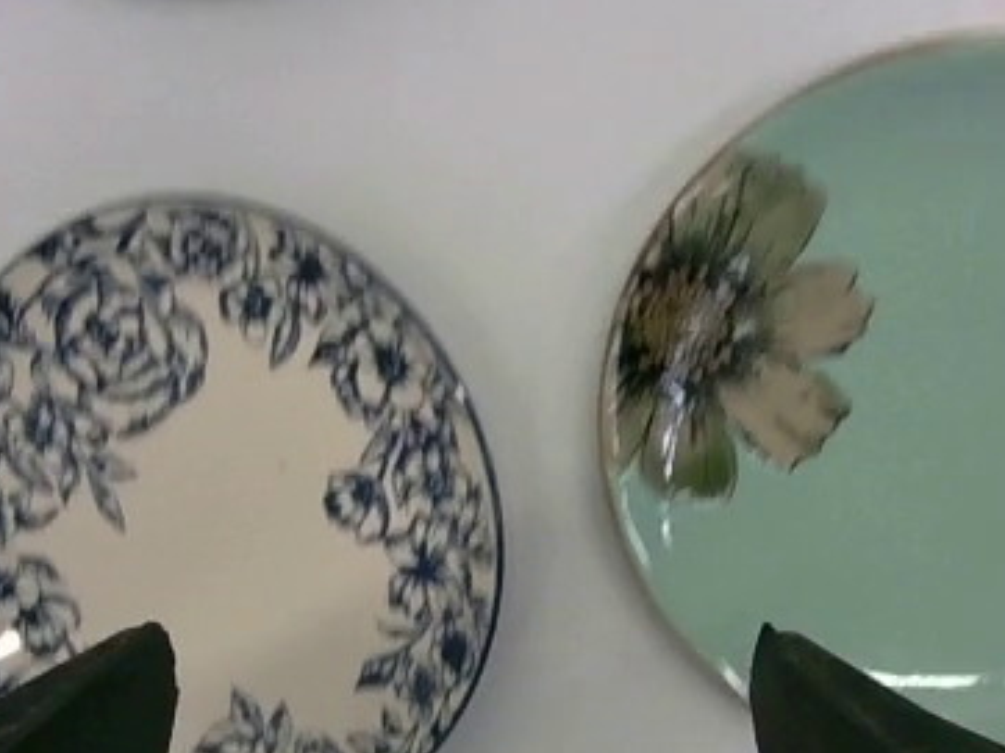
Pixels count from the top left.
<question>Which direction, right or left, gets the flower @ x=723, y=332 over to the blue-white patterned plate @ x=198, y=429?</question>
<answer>left</answer>
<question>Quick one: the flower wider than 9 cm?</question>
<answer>no</answer>
